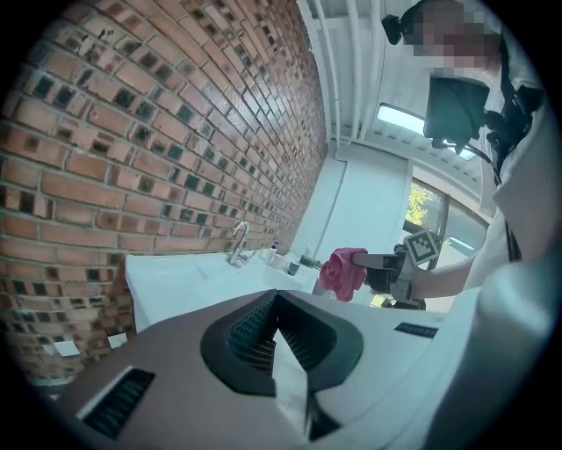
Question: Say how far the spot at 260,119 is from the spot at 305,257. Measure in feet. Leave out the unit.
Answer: 4.6

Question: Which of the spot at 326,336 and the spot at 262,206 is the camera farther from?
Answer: spot at 262,206

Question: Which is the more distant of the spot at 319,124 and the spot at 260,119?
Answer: spot at 319,124

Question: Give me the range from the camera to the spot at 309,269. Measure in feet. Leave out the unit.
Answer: 4.6

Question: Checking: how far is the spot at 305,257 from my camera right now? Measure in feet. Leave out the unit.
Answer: 5.0

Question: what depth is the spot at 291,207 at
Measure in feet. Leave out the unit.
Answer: 4.7

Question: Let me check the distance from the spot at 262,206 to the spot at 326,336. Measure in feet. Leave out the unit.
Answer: 2.9

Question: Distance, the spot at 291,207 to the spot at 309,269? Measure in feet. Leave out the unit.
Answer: 2.3

